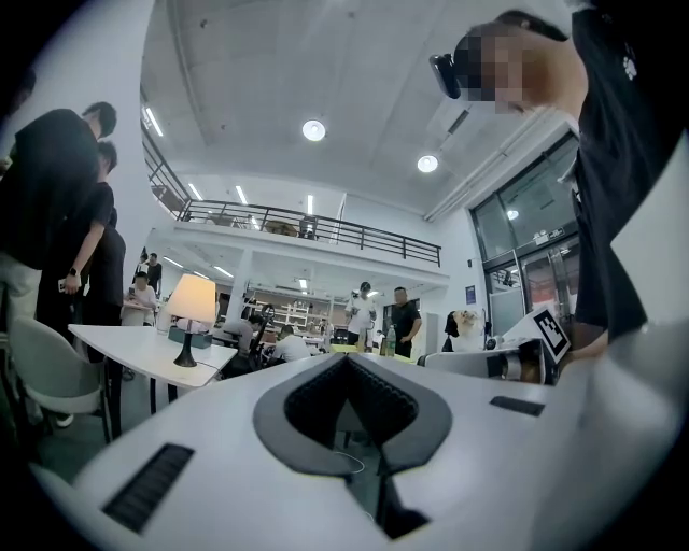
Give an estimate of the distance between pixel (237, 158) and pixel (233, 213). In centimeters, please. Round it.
About 189 cm.
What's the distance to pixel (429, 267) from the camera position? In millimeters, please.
Somewhere near 4252 mm.
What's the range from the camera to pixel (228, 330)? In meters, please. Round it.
Approximately 1.72 m.
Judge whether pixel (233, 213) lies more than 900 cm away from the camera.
No
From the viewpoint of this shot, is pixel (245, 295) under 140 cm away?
No
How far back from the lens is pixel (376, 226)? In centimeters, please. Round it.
Maybe 463 cm.
